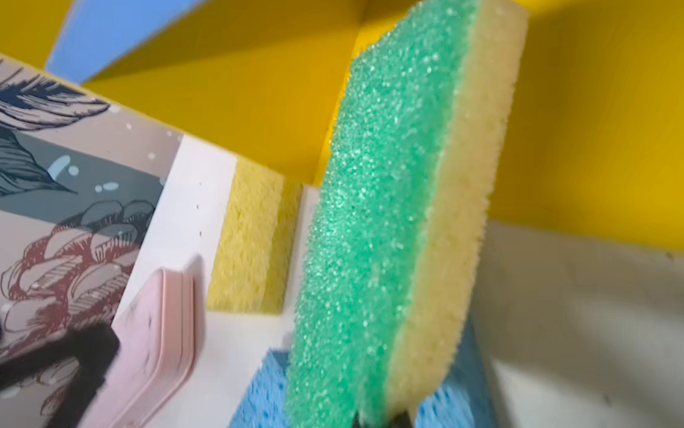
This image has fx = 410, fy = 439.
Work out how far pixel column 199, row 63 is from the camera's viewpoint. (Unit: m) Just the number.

0.204

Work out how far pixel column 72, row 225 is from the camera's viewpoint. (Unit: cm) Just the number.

53.7

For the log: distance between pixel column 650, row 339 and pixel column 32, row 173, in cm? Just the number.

59.7

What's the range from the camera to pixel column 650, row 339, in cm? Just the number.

11.1

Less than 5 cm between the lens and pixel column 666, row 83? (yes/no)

No

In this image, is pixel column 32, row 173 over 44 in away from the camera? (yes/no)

No

